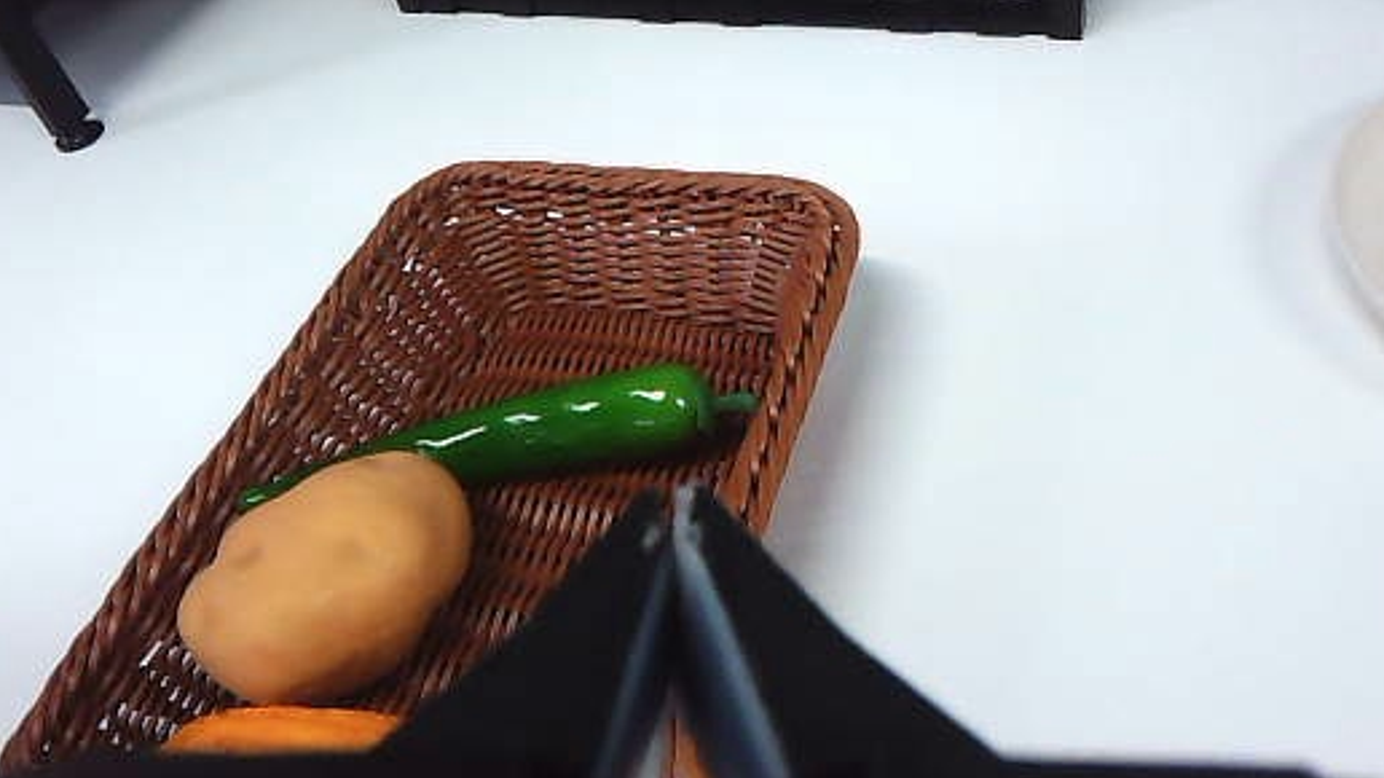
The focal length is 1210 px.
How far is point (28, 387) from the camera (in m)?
0.551
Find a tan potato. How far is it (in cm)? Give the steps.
Location: (323, 586)
Endpoints: (277, 497), (390, 666)
Size in the image = √((390 − 277)² + (666 − 497)²) = 203 px
Real size ≈ 6.3 cm
Distance from the camera = focal length × real size ÷ size in the image = 1210 × 6.3 ÷ 203 = 37.6 cm
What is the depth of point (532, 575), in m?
0.407
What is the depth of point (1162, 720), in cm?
34.8
